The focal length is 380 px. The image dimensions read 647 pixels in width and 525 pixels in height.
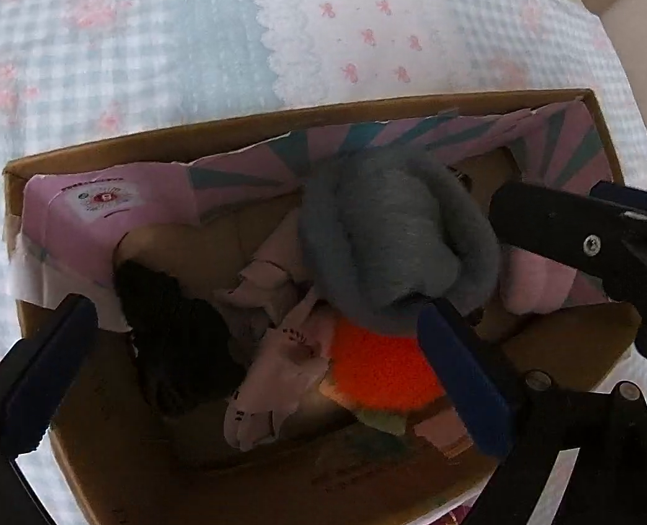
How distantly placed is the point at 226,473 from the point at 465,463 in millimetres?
131

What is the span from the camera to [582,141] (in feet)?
0.661

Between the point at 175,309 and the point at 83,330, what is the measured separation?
0.083 meters

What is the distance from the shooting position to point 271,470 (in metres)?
0.193

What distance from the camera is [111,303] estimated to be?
16.9 cm

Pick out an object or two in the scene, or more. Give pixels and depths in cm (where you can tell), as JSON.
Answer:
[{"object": "open cardboard box", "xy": [147, 512]}, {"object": "orange pom-pom", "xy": [375, 363], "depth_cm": 17.7}, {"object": "pink printed liner", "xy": [91, 215]}]

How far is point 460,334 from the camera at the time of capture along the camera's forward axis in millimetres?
98

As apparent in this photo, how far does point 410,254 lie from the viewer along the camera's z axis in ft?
0.479

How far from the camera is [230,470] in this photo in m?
0.198

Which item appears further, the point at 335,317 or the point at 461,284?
the point at 335,317

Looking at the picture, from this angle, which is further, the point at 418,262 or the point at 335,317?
the point at 335,317

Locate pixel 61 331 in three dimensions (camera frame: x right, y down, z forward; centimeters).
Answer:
(-6.7, 2.1, 8.3)

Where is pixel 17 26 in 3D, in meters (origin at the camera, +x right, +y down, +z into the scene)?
(-0.237, -0.178, 0.184)

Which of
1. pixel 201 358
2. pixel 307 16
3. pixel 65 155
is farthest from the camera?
pixel 307 16

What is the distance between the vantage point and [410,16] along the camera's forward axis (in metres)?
0.290

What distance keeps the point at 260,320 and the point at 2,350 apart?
6.61 inches

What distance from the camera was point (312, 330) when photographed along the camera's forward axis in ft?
0.586

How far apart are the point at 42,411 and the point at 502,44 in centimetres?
44.4
